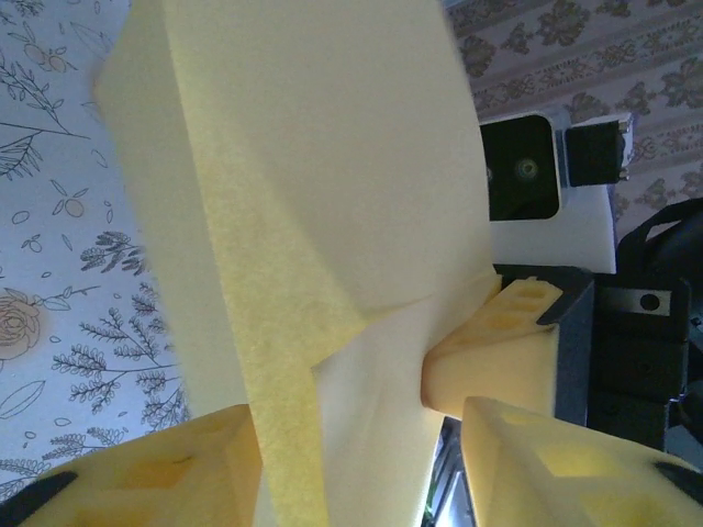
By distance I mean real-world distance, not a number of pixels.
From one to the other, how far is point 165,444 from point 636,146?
0.706 meters

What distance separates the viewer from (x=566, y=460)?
0.072m

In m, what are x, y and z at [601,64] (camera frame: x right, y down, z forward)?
(0.354, -0.287, 0.608)

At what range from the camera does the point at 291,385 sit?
8.4 centimetres

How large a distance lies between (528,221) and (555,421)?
0.378 feet

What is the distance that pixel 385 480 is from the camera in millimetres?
103

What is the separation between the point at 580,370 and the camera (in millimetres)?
134

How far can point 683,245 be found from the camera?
198 mm

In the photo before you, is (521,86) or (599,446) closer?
(599,446)

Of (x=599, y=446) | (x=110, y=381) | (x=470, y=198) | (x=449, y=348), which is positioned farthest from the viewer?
(x=110, y=381)

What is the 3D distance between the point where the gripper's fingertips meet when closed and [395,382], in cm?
1.6

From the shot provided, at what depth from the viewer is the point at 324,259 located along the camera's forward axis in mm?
96

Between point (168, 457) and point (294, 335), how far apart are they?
0.031 m

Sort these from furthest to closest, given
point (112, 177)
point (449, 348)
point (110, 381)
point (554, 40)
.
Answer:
point (554, 40) → point (112, 177) → point (110, 381) → point (449, 348)

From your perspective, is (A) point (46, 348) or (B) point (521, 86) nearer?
(A) point (46, 348)

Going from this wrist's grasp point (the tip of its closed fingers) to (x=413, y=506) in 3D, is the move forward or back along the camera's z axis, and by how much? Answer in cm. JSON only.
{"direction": "forward", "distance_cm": 1.9}

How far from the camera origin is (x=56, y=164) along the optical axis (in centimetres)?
20.9

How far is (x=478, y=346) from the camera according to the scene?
0.113 metres

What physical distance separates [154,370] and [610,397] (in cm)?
22.1

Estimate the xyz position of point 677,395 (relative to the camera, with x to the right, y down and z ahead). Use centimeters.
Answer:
(10.8, 4.4, 14.2)

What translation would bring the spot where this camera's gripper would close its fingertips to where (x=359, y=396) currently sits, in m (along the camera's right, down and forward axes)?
(-0.001, -0.005, 0.002)

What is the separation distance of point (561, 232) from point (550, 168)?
0.028 metres

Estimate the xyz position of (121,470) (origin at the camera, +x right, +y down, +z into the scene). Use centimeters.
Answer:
(-3.7, 3.2, 6.6)

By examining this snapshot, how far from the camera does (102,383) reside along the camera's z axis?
21.0 cm

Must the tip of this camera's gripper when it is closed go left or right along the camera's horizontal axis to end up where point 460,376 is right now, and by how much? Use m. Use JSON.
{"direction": "right", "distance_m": 0.026}

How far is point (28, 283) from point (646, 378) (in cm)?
25.2
